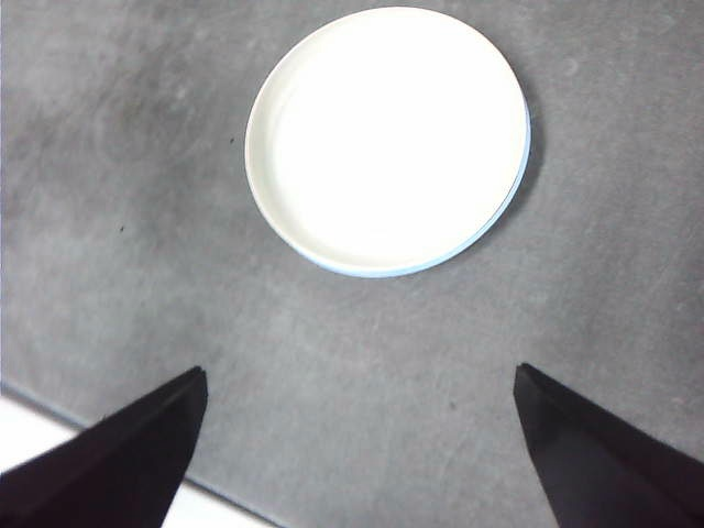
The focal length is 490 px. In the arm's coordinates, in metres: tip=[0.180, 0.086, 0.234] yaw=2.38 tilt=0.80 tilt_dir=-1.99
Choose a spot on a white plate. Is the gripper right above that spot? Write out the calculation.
White plate: at (385, 138)
Where the gripper would land: (467, 428)
Error right in the picture ≈ -0.047 m
Error up in the picture ≈ 0.214 m
Picture right, in the arm's axes = (cos(yaw), sin(yaw)) = (cos(2.38), sin(2.38)) = (-0.724, 0.690)
Picture up, in the arm's axes = (-sin(yaw), cos(yaw)) = (-0.690, -0.724)
Move = error right · picture right + error up · picture up = -0.047 · (-0.724, 0.690) + 0.214 · (-0.690, -0.724) = (-0.114, -0.187) m
Goal = tip + move = (0.180, 0.086) + (-0.114, -0.187) = (0.066, -0.101) m
Distance to move = √((-0.114)² + (-0.187)²) = 0.219 m
Lined up (within 0.02 m)? 0.219 ≥ 0.02, so no
